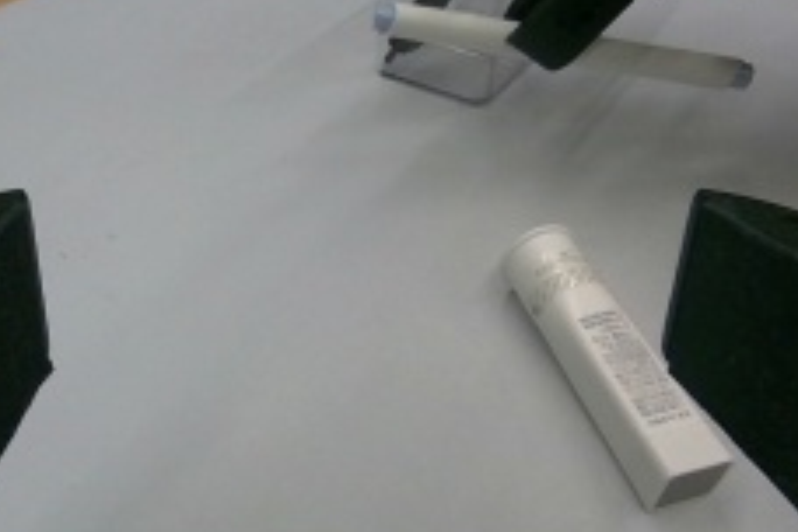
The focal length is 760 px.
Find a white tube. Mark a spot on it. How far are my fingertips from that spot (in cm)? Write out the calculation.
Where the fingertips would meet: pixel (368, 276), depth ≈ 11.2 cm
White tube: pixel (670, 449), depth ≈ 19.1 cm
Forward = object depth − fingertip depth = 19.1 − 11.2 = 7.9 cm
Right of the fingertips ≈ 8.3 cm
Down from the fingertips ≈ 4.5 cm
Straight-line distance = √(forward² + right² + down²) = √(7.9² + 8.3² + 4.5²) = 12.3 cm
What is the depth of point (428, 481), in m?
0.210
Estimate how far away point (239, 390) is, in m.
0.236
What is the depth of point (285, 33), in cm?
41.2
